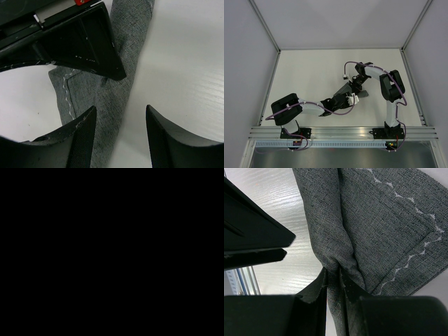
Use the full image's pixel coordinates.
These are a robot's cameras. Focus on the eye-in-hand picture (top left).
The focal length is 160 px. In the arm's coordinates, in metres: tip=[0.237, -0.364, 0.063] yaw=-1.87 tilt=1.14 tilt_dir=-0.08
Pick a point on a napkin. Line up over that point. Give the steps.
Napkin: pixel (131, 36)
Going straight down, the gripper lands at: (138, 112)
Offset right in the picture ≈ 0.006 m (as if seen from straight overhead; perspective puts the point's pixel left of the landing spot)
Offset up in the picture ≈ 0.083 m
Picture right, in the arm's axes = (cos(yaw), sin(yaw)) = (cos(-1.87), sin(-1.87)) = (-0.295, -0.956)
Picture up, in the arm's axes = (-sin(yaw), cos(yaw)) = (0.956, -0.295)
Move = offset right · picture right + offset up · picture up = 0.006 · (-0.295, -0.956) + 0.083 · (0.956, -0.295) = (0.078, -0.030) m
Goal = tip + move = (0.237, -0.364) + (0.078, -0.030) = (0.315, -0.394) m
Length of the move = √(0.078² + (-0.030)²) = 0.084 m
Lined up to begin with (within 0.02 m)? 0.084 ≥ 0.02, so no
